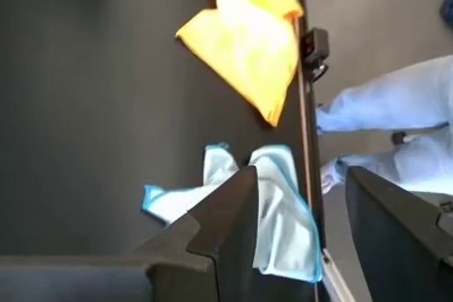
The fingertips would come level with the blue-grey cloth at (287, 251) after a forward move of 0.30 metres.
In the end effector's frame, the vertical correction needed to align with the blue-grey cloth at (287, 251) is 0.28 metres down.
